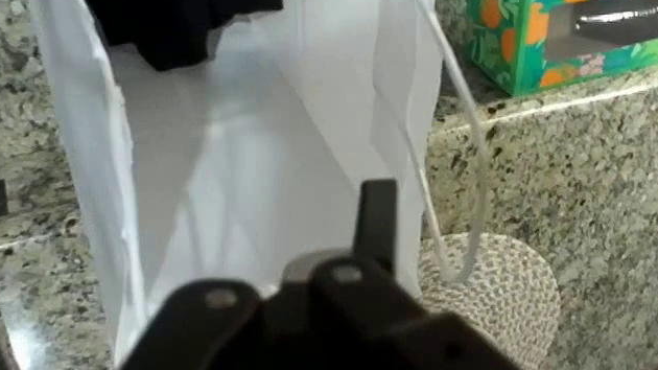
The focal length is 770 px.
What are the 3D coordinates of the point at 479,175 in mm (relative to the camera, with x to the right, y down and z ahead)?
(132, -9, 659)

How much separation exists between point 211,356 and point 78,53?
0.185 m

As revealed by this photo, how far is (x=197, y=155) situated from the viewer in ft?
1.535

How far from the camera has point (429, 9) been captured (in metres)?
0.291

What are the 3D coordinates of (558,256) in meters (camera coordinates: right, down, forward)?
(0.238, 0.075, 0.778)

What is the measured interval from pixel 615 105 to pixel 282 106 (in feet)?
1.149

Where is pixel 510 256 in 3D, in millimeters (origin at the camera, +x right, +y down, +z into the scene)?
(177, 70, 736)

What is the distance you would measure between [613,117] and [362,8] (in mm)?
421

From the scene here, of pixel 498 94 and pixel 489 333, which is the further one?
pixel 489 333

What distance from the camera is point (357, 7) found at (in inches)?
14.36

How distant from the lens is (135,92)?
0.531m

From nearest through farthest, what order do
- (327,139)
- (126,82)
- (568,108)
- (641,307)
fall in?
(327,139)
(126,82)
(568,108)
(641,307)

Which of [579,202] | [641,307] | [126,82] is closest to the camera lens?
[126,82]

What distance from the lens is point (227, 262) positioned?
1.263 feet

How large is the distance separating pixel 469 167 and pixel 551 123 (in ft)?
0.287

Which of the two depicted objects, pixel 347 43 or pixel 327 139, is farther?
pixel 327 139

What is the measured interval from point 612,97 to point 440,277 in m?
0.231

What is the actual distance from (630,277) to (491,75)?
0.343 metres

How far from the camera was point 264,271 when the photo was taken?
376 mm

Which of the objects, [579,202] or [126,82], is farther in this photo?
[579,202]

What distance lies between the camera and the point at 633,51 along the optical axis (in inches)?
27.08

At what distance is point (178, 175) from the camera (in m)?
0.451

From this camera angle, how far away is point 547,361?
887 mm
